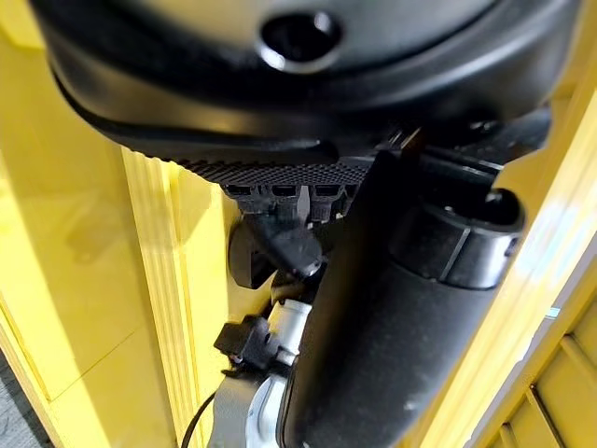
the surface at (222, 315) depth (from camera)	47 centimeters
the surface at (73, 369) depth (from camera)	59 centimeters
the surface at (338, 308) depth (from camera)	7 centimeters
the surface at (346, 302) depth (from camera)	6 centimeters
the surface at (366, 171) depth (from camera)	9 centimeters
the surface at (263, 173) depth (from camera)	9 centimeters
